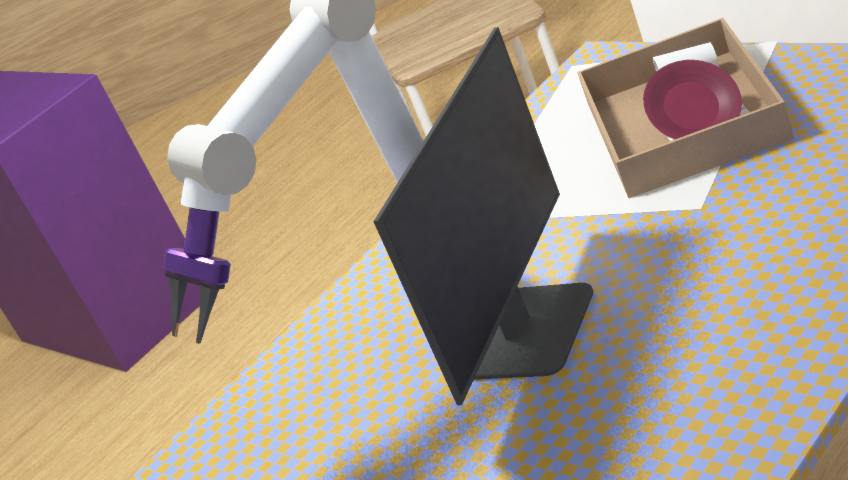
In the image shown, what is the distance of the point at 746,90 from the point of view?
8.423ft

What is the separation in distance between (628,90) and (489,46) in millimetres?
665

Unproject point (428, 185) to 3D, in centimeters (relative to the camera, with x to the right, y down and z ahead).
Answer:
(0.6, -7.6, 192.6)

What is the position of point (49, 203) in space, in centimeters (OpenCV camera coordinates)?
(-97.2, -9.5, 359.0)

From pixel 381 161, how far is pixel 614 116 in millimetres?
1734

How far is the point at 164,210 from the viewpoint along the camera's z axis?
12.646 feet

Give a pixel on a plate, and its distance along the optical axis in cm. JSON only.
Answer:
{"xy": [690, 97], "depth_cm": 250.3}

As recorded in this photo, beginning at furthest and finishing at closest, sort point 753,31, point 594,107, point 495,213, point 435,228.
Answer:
point 753,31
point 594,107
point 495,213
point 435,228

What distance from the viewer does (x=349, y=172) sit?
14.260 feet

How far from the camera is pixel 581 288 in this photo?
222.1cm

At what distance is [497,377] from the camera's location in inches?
83.34

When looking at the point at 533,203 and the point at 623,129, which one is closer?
the point at 533,203

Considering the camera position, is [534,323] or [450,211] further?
[534,323]

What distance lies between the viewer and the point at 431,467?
2002 mm

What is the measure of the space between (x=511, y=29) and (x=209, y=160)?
72.42 inches

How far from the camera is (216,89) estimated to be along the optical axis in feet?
17.59

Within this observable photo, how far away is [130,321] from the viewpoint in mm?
3811

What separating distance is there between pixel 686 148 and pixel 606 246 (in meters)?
0.23
